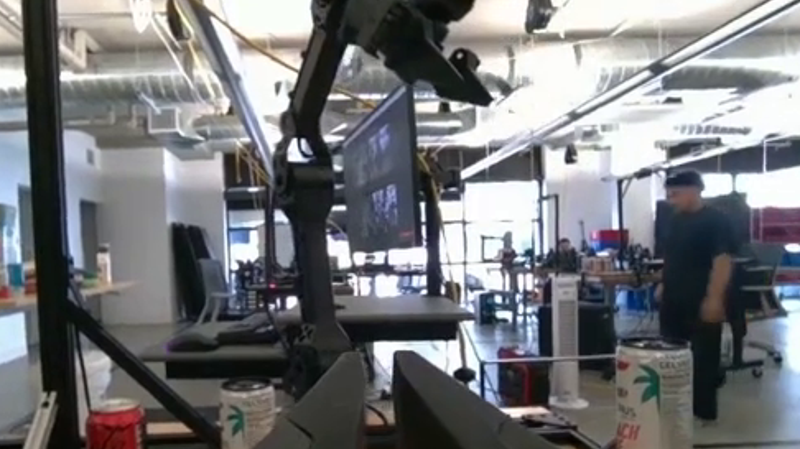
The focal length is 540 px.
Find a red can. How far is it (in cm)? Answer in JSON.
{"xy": [116, 433], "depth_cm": 57.2}
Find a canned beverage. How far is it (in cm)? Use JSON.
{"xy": [247, 393], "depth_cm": 53.7}
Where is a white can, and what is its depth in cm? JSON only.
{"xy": [654, 361], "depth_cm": 44.1}
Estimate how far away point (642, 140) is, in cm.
524.1
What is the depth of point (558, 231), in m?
5.171
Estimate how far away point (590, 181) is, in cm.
529.0
